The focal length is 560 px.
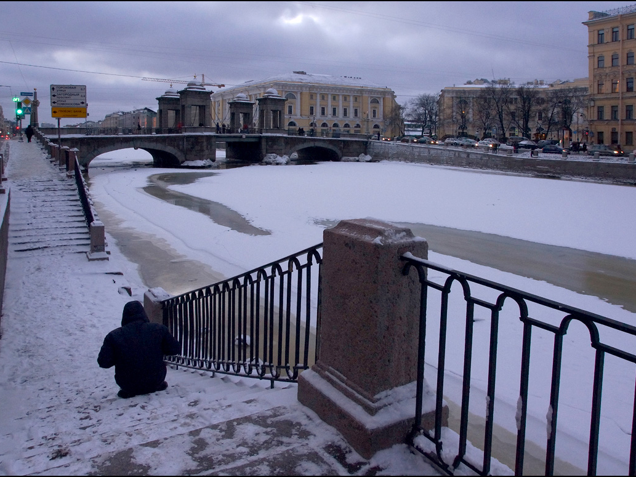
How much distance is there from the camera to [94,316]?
9.75m

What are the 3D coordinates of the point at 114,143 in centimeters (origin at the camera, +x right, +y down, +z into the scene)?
(-1776, -832, 4884)

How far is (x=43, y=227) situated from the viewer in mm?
15134

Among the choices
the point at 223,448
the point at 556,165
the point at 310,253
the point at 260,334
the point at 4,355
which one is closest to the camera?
the point at 223,448

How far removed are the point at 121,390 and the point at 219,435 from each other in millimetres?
2505

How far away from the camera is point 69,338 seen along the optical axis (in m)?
8.53

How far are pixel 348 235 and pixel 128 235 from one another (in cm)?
1812

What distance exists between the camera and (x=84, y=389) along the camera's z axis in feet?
20.2

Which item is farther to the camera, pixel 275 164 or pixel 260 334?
pixel 275 164

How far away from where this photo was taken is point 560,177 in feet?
89.4

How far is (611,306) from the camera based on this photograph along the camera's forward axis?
449 inches

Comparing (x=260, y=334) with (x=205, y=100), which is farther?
(x=205, y=100)

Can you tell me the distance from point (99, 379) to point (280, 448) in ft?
13.7

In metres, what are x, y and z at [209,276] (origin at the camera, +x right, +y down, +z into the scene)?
(-2.85, 0.99, 14.78)

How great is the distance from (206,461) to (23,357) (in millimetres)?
5552

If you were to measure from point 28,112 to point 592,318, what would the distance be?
2038 inches

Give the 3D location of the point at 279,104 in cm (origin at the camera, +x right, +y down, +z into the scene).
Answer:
(-437, -1535, 6427)

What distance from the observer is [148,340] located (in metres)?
5.64

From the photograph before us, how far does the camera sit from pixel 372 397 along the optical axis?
3.36m

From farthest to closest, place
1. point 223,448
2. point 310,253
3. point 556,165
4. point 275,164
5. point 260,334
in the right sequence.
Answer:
point 275,164, point 556,165, point 260,334, point 310,253, point 223,448

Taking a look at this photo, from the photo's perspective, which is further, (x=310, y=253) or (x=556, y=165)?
(x=556, y=165)

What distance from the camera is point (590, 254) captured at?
15.2 meters

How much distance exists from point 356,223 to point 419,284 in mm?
540
